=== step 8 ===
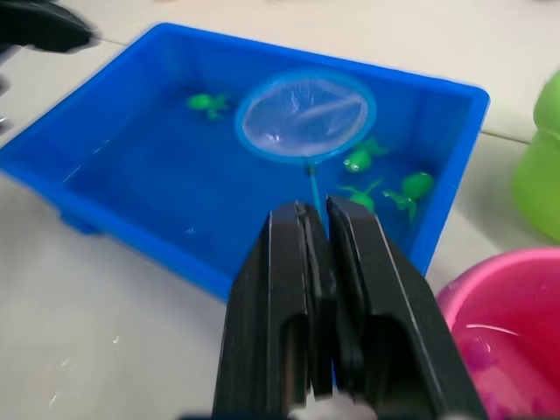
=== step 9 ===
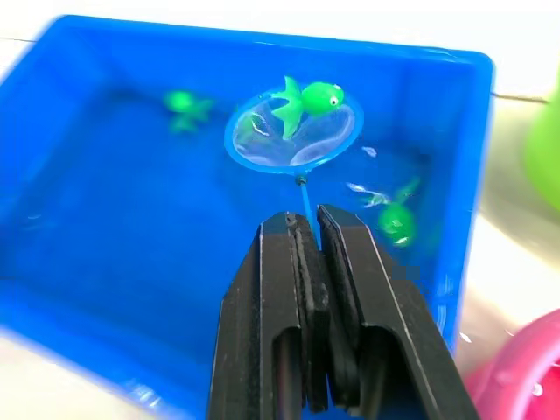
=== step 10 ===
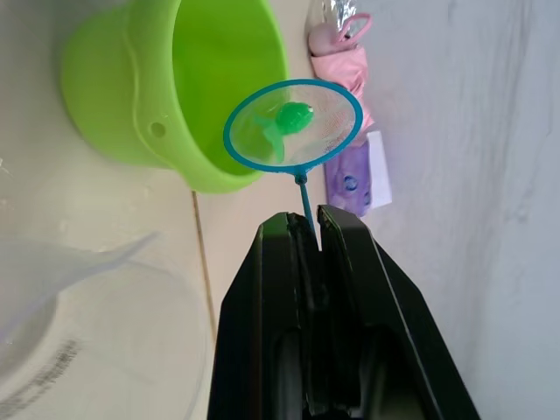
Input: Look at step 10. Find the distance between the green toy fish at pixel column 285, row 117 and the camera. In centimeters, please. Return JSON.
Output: {"value_cm": 18.2}
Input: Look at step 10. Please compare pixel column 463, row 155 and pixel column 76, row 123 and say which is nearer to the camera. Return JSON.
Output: {"value": "pixel column 76, row 123"}
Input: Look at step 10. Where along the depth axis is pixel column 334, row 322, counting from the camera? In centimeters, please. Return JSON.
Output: {"value_cm": 6.3}
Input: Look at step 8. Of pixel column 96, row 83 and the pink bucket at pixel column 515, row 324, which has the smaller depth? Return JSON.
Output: {"value": "pink bucket at pixel column 515, row 324"}
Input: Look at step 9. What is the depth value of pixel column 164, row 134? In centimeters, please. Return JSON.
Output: {"value_cm": 26.1}
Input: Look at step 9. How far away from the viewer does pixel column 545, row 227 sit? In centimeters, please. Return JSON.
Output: {"value_cm": 20.0}
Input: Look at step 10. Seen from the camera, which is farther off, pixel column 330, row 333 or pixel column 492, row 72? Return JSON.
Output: {"value": "pixel column 492, row 72"}
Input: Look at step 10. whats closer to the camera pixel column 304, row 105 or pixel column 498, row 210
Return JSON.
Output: {"value": "pixel column 304, row 105"}
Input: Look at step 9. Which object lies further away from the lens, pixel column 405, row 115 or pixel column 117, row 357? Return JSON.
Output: {"value": "pixel column 405, row 115"}
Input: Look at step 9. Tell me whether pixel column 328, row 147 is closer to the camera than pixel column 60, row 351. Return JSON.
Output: {"value": false}
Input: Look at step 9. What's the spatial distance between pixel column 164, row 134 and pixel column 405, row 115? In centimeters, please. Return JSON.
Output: {"value_cm": 17.3}
